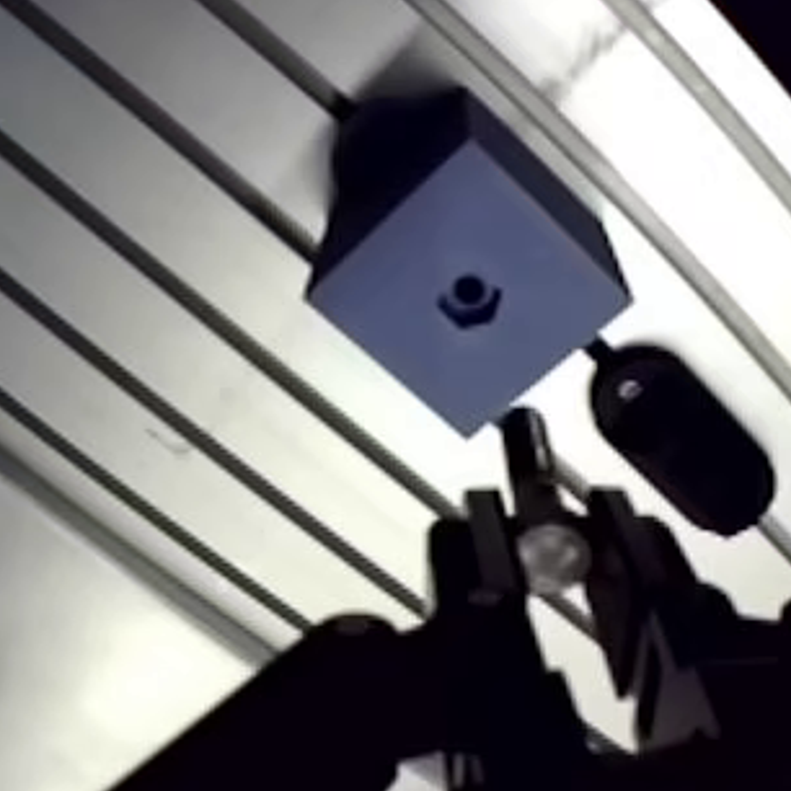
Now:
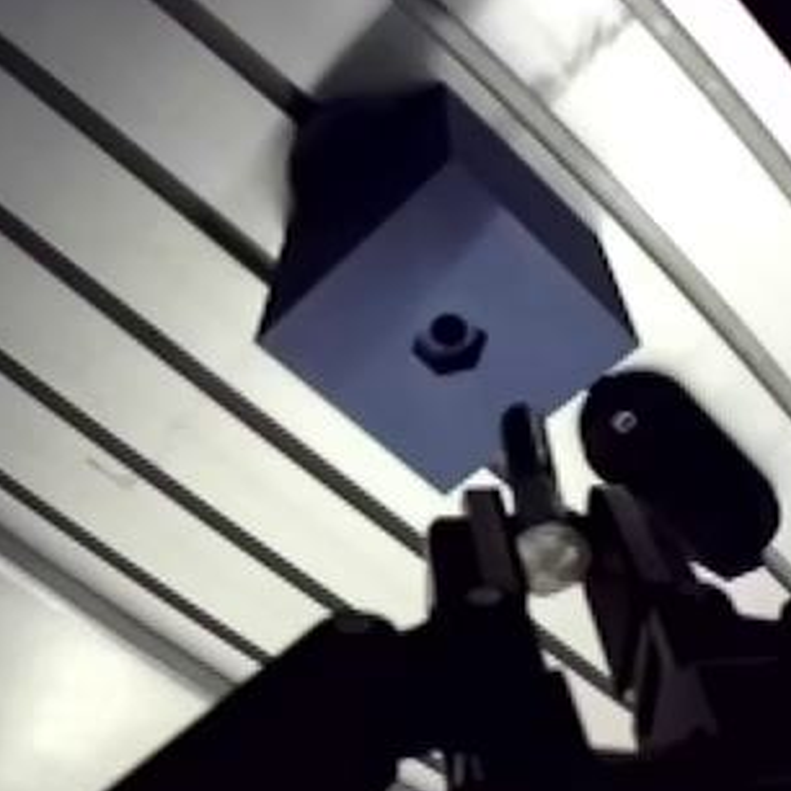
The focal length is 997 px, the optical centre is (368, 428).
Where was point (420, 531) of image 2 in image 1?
[446, 497]
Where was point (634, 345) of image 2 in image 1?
[632, 306]
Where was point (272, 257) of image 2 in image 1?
[316, 241]
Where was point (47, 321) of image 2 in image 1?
[114, 299]
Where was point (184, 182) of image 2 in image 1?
[240, 173]
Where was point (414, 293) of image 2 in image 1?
[439, 257]
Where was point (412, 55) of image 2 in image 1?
[437, 63]
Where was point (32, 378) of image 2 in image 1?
[97, 353]
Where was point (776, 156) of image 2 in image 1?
[759, 150]
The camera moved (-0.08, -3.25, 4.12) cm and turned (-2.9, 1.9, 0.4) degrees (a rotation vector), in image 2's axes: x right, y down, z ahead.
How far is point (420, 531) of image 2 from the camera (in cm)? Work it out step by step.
Match in image 1: (446, 497)
Lens distortion: small
Without the rotation = (446, 497) rotated by (2.9, -1.9, -0.4) degrees = (413, 446)
Shift in y = 446 - 531 = -85 px
Pixels from centre = 446 - 428 = 18 px
Depth = (focal length × move down - pixels from centre × move ahead) / shift = (997 × (-3.25) - 18 × 4.12) / (-85) = (-3240.25 - 74.16) / (-85) = -3314.41 / (-85) = 39.0 cm
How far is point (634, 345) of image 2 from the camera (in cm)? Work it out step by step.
Match in image 1: (632, 306)
Lens distortion: too large to triangulate
Depth by eye ≈ 26.2 cm
